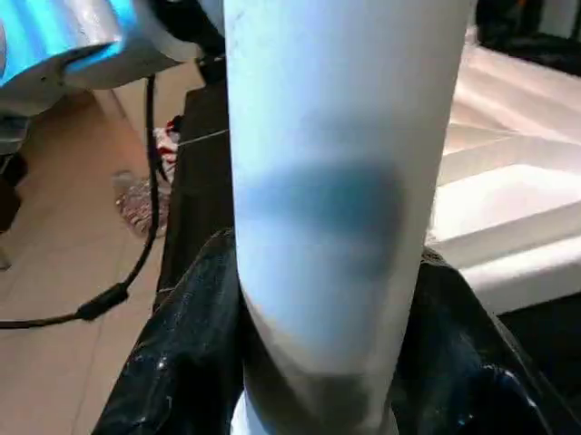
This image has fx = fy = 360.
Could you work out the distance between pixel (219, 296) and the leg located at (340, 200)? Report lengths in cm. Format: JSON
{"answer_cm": 3.2}
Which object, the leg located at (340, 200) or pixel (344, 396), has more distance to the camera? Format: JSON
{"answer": "pixel (344, 396)"}
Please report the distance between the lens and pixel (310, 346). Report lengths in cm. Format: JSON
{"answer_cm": 7.2}
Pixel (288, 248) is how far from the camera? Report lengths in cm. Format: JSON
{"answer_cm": 6.4}
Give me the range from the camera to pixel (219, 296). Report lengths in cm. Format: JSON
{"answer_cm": 7.2}
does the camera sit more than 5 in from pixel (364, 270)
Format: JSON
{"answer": false}
